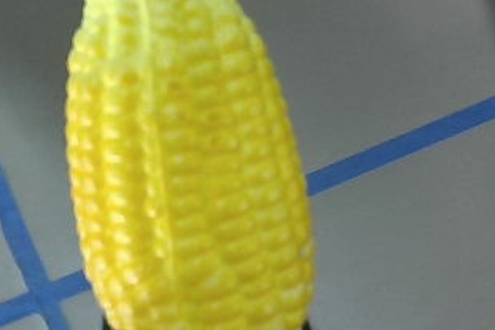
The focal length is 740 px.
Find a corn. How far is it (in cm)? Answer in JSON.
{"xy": [190, 198], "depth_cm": 13.1}
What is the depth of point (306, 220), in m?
0.14
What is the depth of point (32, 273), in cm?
30.9
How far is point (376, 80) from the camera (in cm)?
31.1
